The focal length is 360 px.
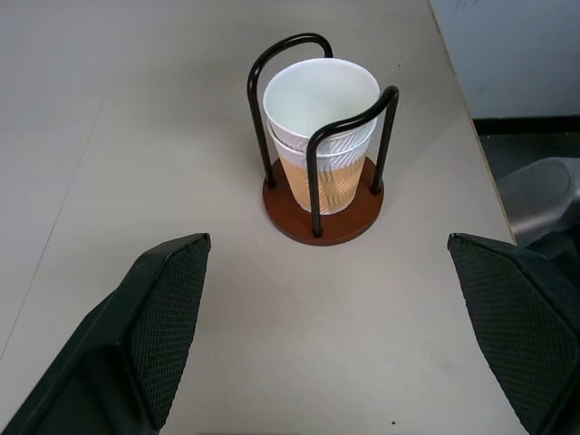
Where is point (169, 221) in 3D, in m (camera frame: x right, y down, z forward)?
(-0.108, 0.002, 0.320)

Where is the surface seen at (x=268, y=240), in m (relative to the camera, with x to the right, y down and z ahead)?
(-0.019, 0.018, 0.301)

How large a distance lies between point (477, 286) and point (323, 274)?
0.20 meters

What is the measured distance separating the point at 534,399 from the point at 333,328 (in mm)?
199

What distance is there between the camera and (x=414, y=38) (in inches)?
16.11

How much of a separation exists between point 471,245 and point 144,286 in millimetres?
78

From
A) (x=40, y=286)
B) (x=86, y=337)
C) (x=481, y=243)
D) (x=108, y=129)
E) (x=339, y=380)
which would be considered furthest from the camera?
(x=108, y=129)

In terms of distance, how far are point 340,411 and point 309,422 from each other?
0.02 m

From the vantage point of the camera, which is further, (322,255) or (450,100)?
(450,100)

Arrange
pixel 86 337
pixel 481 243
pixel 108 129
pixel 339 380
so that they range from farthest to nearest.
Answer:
pixel 108 129 > pixel 339 380 > pixel 481 243 > pixel 86 337

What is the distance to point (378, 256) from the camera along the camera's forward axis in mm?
284

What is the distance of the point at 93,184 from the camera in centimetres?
34.9

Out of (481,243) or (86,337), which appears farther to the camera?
(481,243)

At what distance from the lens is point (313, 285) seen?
0.28m

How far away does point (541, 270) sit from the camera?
72 millimetres

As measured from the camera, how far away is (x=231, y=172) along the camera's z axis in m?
0.34

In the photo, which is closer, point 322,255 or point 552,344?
point 552,344

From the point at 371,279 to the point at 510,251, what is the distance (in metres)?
0.20

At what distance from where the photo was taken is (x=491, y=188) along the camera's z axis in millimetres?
303

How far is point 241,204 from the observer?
32.1 cm

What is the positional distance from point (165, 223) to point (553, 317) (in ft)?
0.99

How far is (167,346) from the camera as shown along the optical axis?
0.240 feet

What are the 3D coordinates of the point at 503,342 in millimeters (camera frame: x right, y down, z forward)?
(47, 27, 77)
